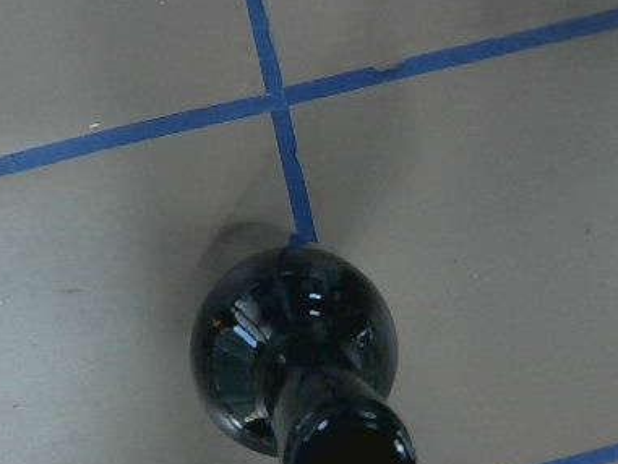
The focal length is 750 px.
Depth estimate for the surface at 604,304, please. Use mm. Roughly is fine. Leave out the unit. Answer: 434
Say the depth of the surface at 600,10. Use mm. Roughly is fine. Leave out the unit. Answer: 416
Kindly provide the distance between the surface at 283,287 and the surface at 274,169. Use mm. Roughly is fine. Leave out the unit. Answer: 159
Distance from camera: which is greater, the surface at 283,287 or the surface at 2,315? Answer: surface at 2,315
